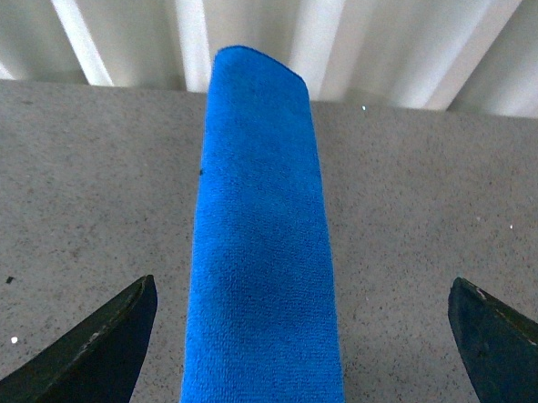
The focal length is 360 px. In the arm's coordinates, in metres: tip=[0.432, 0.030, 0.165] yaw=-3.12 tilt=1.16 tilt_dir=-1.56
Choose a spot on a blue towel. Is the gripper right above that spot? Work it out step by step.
Blue towel: at (263, 367)
Spot straight below the gripper: (270, 383)
Offset right in the picture ~ -0.004 m
Offset up in the picture ~ 0.008 m
Picture right, in the arm's axes = (cos(yaw), sin(yaw)) = (cos(-3.12), sin(-3.12)) = (-1.000, -0.022)
Picture up, in the arm's axes = (-sin(yaw), cos(yaw)) = (0.022, -1.000)
Move = offset right * picture right + offset up * picture up = -0.004 * (-1.000, -0.022) + 0.008 * (0.022, -1.000) = (0.004, -0.008) m
Target = tip + move = (0.432, 0.030) + (0.004, -0.008) = (0.436, 0.022) m
Length of the move = sqrt(0.004**2 + (-0.008)**2) = 0.009 m
Lined up (within 0.02 m)? 0.009 < 0.02, so yes
